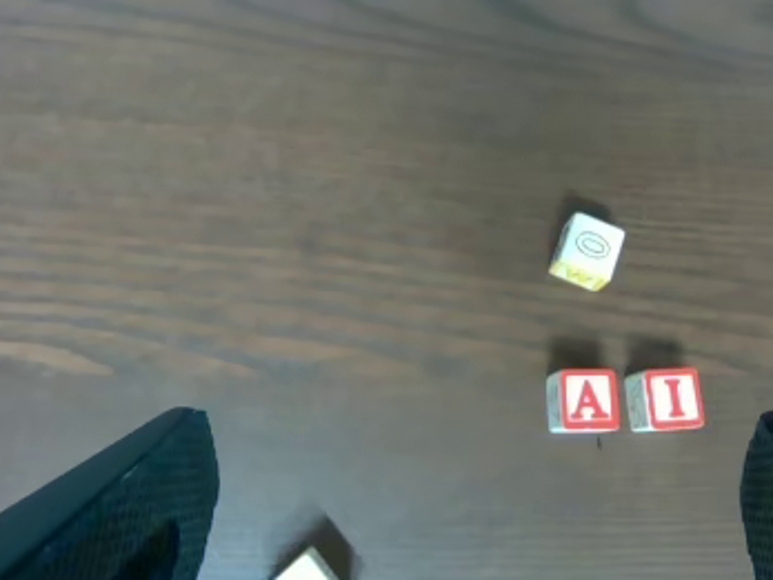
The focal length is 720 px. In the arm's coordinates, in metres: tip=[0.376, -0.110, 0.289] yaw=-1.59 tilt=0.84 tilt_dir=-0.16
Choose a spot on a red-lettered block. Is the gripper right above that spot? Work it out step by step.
Red-lettered block: pixel (585, 412)
Where the gripper would land: (377, 470)
Gap right in the image ~ 0.100 m
Gap up in the image ~ 0.028 m
Image right, in the arm's axes = (cos(yaw), sin(yaw)) = (cos(-1.59), sin(-1.59)) = (-0.019, -1.000)
Image up, in the arm's axes = (-sin(yaw), cos(yaw)) = (1.000, -0.019)
Move = gap right * image right + gap up * image up = 0.100 * (-0.019, -1.000) + 0.028 * (1.000, -0.019) = (0.026, -0.101) m
Goal = tip + move = (0.376, -0.110) + (0.026, -0.101) = (0.402, -0.211) m
Distance to move = sqrt(0.026**2 + (-0.101)**2) = 0.104 m
Lined up (within 0.02 m)? 0.104 >= 0.02, so no
